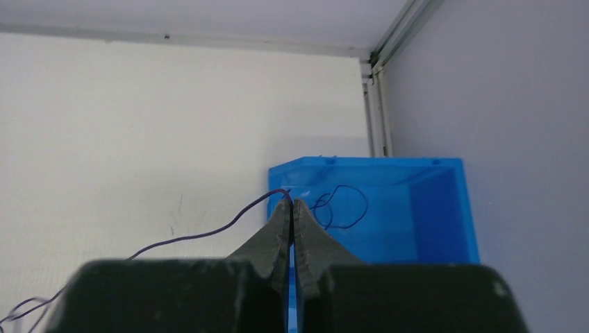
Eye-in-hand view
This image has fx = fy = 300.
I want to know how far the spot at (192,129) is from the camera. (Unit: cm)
44.1 cm.

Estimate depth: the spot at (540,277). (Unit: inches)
10.7 in.

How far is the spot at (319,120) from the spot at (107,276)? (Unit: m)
0.462 m.

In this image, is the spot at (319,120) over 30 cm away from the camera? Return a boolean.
True

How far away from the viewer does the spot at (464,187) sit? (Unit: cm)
36.3 cm.

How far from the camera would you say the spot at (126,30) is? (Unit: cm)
47.1 cm.

